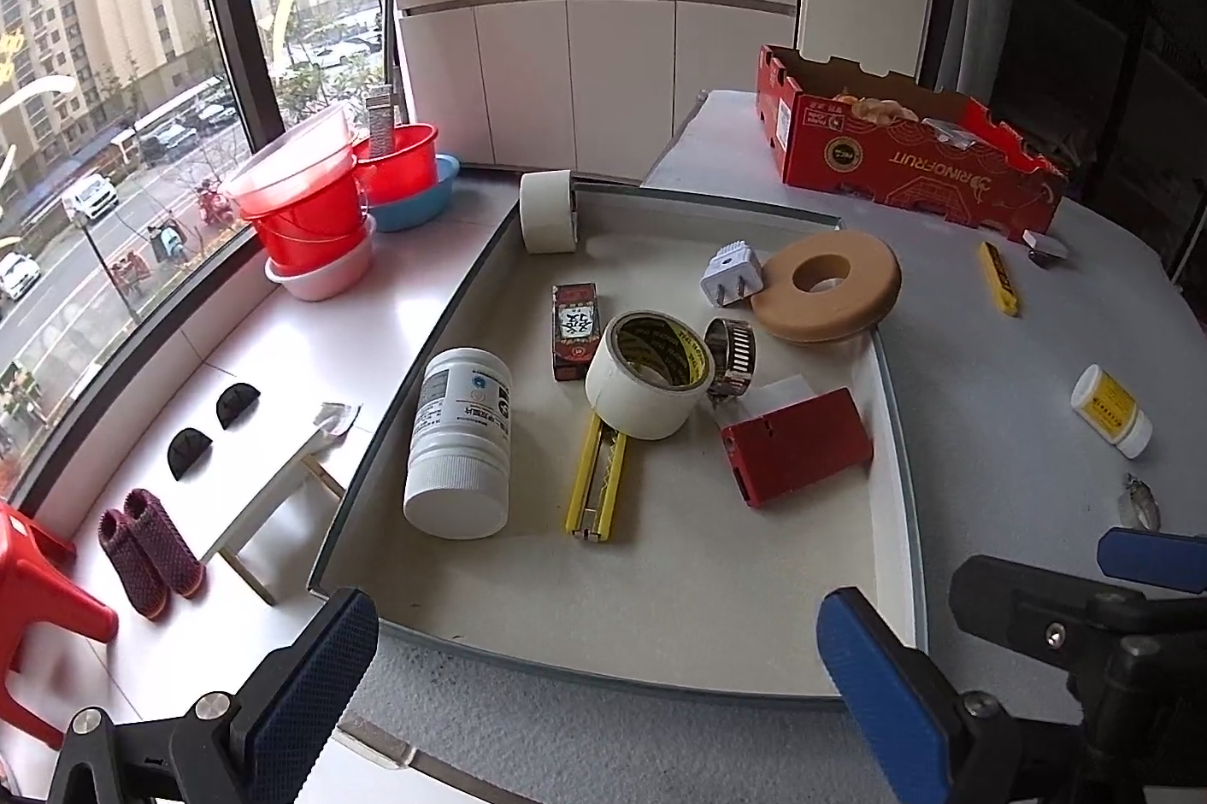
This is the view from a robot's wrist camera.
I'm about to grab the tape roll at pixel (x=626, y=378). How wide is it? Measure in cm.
Somewhere near 4.3 cm.
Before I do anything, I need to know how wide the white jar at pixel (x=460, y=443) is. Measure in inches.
It's about 1.4 in across.
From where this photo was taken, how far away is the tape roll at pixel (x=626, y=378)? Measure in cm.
That's 19.4 cm.
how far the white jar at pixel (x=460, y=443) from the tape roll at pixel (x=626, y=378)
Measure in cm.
roughly 6.5 cm
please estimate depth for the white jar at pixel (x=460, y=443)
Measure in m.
Its depth is about 0.181 m.
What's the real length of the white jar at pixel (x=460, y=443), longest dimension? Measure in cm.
It's about 7.5 cm long.
